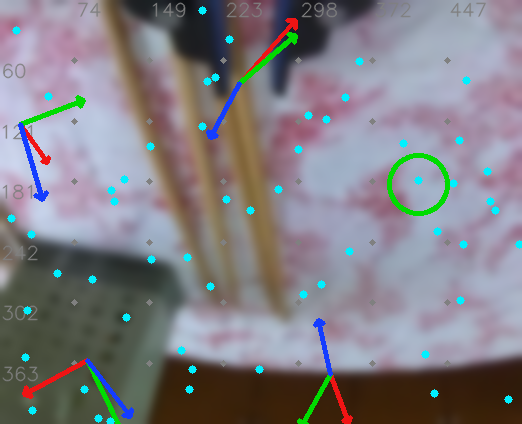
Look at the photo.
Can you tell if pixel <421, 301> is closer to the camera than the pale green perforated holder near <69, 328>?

no

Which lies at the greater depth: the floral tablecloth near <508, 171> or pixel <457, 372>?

pixel <457, 372>

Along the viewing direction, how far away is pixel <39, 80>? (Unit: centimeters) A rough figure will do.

14cm

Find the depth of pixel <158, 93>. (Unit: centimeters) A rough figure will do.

14cm

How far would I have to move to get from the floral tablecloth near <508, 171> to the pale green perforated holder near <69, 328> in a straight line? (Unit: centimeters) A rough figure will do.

26cm

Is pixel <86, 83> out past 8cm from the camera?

yes

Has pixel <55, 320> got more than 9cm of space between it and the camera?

yes

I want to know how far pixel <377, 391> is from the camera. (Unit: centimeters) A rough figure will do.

122cm

